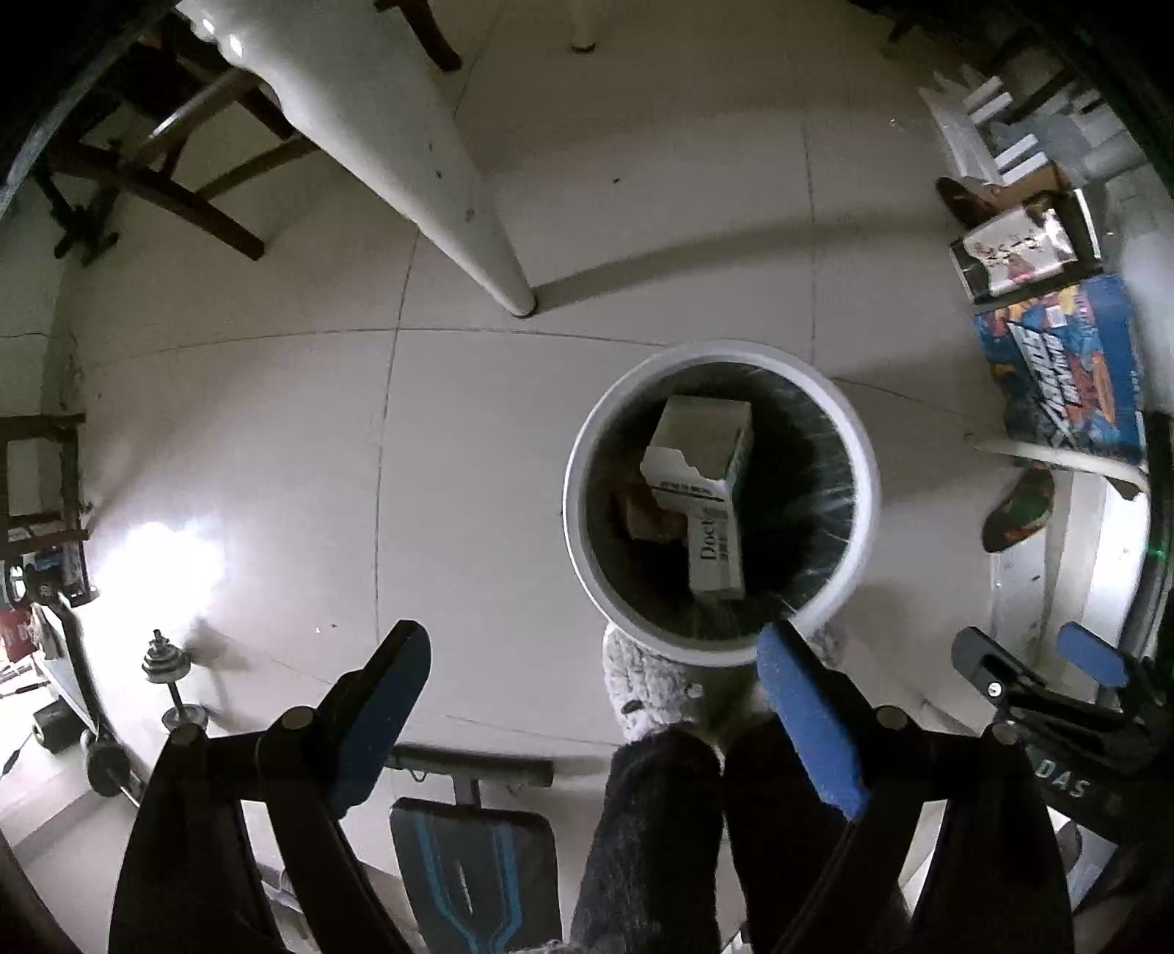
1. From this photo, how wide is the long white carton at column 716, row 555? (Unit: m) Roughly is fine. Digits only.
0.05
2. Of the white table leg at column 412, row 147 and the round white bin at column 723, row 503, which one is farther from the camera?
round white bin
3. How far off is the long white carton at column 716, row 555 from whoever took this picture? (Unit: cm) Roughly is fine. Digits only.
40
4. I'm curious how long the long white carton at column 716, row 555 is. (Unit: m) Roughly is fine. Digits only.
0.08
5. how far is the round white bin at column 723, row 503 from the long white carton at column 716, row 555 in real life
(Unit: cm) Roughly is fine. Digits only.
5
